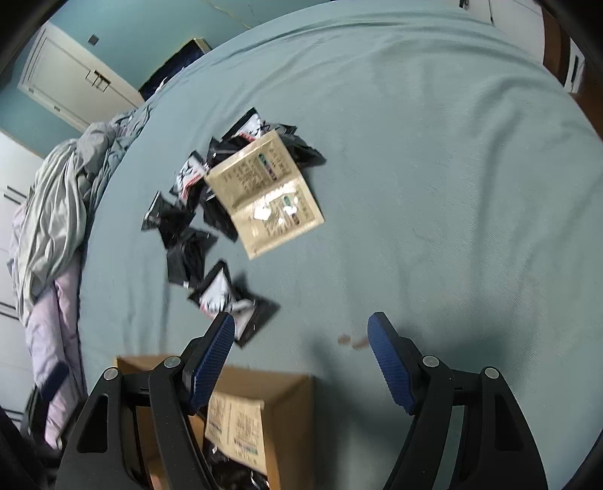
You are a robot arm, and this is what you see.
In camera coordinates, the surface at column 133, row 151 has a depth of 18.4 inches.
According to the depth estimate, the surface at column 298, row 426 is 5.0 inches from the camera.
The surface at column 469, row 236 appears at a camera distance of 5.6 inches.
